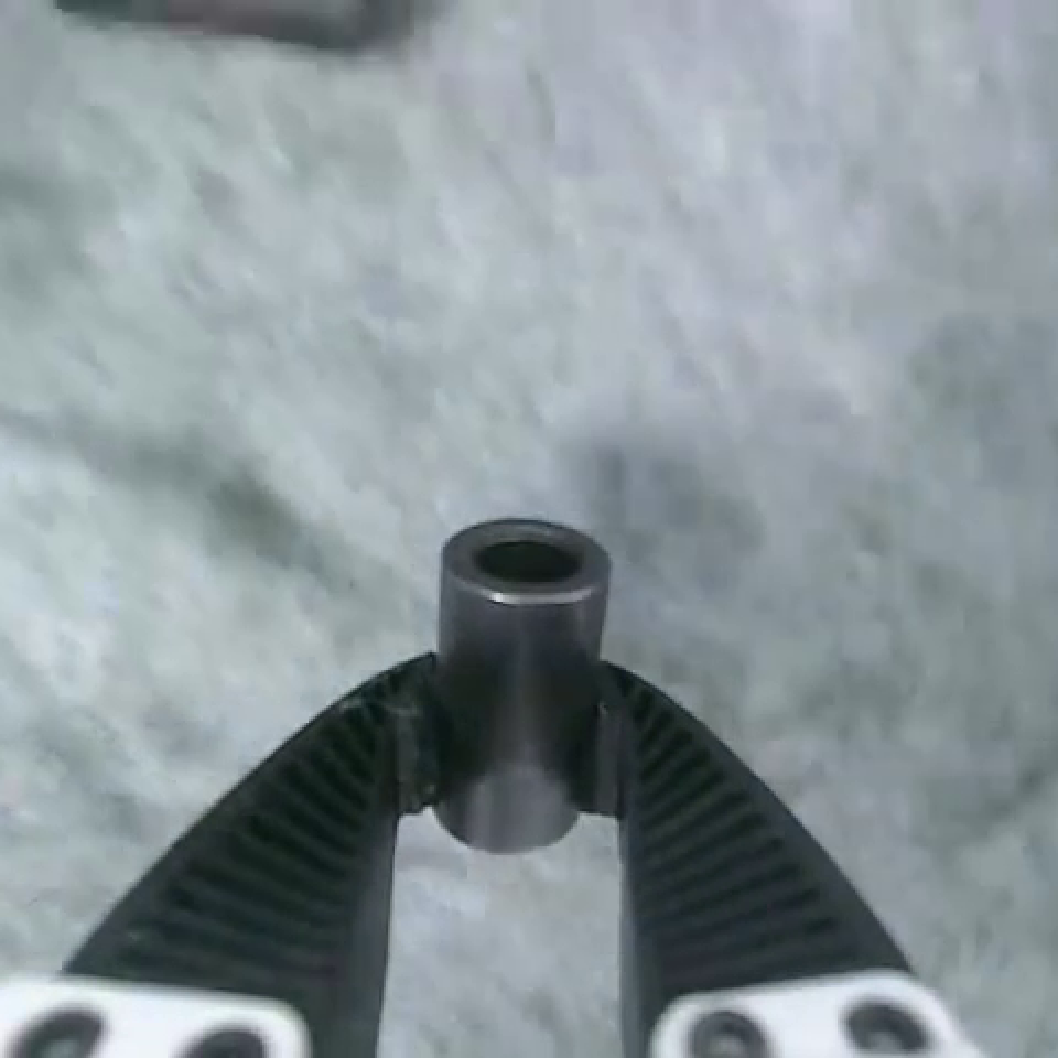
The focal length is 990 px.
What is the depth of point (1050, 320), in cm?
13.7
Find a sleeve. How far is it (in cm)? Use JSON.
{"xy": [523, 607], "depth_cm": 10.6}
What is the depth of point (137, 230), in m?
0.128
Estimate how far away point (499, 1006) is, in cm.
15.4
